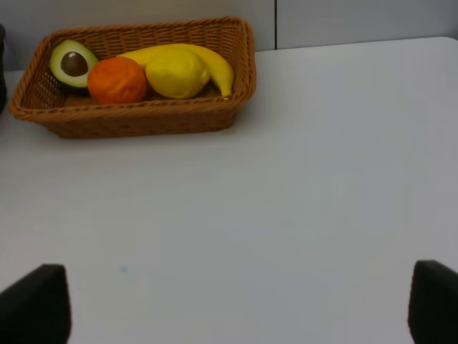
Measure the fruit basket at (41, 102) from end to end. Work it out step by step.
Real span ≈ 29.7 cm
Opposite edges: (16, 89), (255, 71)
Apparent span = sqrt((255 - 16)^2 + (89 - 71)^2) = 240 px
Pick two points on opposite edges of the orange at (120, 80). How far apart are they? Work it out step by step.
Real span ≈ 7.2 cm
Opposite edges: (88, 80), (146, 80)
Apparent span = 146 - 88 = 58 px
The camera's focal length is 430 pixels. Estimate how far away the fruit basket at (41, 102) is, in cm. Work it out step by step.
Distance from the camera = focal length * real span / apparent span = 430 * 29.7 / 240 = 53.2 cm
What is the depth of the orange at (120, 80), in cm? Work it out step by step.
Distance from the camera = focal length * real span / apparent span = 430 * 7.2 / 58 = 53.4 cm
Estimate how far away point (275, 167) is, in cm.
50.5
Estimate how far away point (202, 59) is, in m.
0.559
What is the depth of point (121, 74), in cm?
54.2
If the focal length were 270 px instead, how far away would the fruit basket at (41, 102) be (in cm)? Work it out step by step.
Distance from the camera = focal length * real span / apparent span = 270 * 29.7 / 240 = 33.4 cm
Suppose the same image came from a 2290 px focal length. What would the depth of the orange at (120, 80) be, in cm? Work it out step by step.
Distance from the camera = focal length * real span / apparent span = 2290 * 7.2 / 58 = 284.3 cm
